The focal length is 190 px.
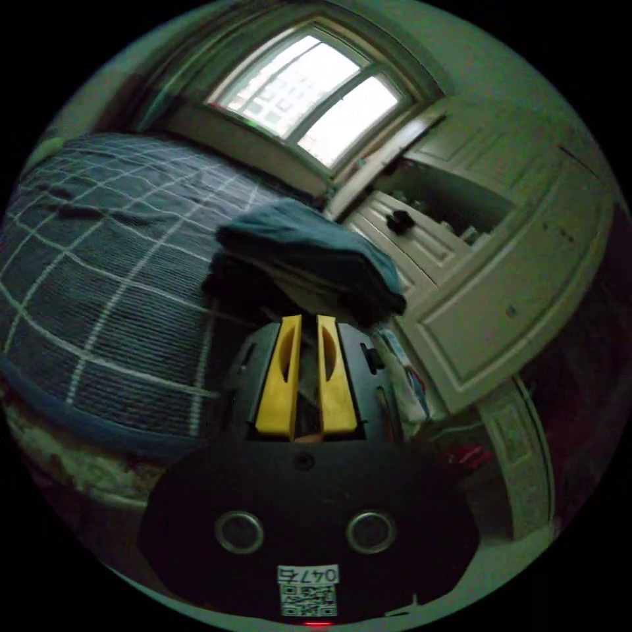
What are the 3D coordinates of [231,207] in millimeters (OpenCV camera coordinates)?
(-402, -549, 750)

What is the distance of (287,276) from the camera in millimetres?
327

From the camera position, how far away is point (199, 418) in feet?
0.788

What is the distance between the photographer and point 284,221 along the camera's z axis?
319 mm

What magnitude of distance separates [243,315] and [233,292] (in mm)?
67

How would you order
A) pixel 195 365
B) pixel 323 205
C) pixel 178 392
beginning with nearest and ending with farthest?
pixel 178 392, pixel 195 365, pixel 323 205

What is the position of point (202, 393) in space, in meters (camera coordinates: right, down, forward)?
(-0.191, 0.122, 0.269)

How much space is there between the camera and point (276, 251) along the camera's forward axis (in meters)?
0.288

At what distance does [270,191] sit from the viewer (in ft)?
4.651

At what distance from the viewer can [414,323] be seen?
91.2 cm

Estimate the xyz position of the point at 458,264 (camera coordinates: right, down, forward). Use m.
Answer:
(0.702, -0.278, 0.723)

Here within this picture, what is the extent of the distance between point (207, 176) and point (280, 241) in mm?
1100

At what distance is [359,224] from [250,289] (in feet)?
4.359

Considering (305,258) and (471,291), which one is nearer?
(305,258)

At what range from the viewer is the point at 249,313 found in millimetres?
444

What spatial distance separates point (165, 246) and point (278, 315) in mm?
367

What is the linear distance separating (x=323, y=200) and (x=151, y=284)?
2110 mm

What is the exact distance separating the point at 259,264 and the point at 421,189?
1636 millimetres

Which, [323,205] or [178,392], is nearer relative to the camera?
[178,392]

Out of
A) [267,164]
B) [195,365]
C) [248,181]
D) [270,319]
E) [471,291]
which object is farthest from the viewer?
[267,164]

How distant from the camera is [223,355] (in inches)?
13.47

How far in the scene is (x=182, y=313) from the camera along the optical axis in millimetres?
326
